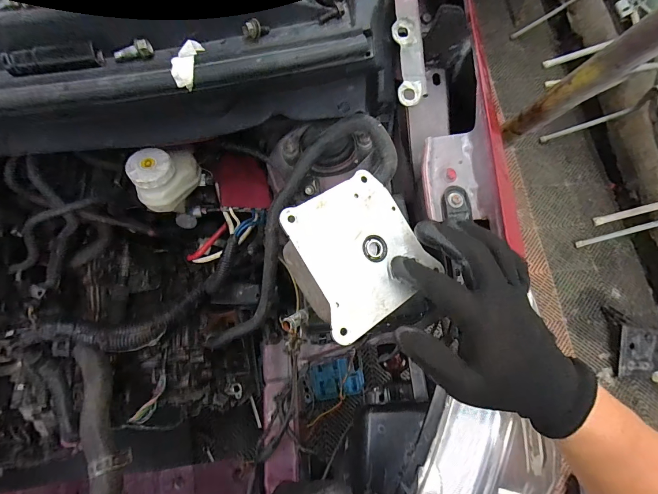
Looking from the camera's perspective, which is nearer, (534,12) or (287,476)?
(287,476)

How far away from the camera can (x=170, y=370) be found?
614mm

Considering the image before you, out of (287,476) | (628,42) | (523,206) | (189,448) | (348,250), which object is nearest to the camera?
(348,250)

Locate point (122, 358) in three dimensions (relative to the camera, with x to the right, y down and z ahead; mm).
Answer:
(-373, 202, 615)

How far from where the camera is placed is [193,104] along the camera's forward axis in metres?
0.383

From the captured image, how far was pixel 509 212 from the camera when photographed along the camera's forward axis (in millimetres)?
363

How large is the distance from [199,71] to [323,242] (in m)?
0.203

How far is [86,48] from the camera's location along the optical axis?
12.41 inches

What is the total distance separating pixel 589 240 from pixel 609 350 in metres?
0.462

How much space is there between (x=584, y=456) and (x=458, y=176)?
0.285 m

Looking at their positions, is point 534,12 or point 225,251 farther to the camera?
point 534,12

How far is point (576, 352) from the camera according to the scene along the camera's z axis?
4.478 ft

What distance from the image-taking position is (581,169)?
1653mm

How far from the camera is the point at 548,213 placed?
155.9 centimetres

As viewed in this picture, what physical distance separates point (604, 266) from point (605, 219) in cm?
47.4

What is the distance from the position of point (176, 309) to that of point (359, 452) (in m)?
0.373

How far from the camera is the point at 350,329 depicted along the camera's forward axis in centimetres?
28.7

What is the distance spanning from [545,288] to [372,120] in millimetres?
1423

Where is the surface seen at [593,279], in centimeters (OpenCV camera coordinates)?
(112.1, 13.8, 144.5)

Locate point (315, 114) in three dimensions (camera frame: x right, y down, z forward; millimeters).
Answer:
(-18, -178, 456)

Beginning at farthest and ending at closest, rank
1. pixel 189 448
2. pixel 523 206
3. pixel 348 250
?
pixel 523 206
pixel 189 448
pixel 348 250

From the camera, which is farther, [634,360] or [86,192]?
[634,360]

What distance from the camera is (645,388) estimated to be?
1.306 m
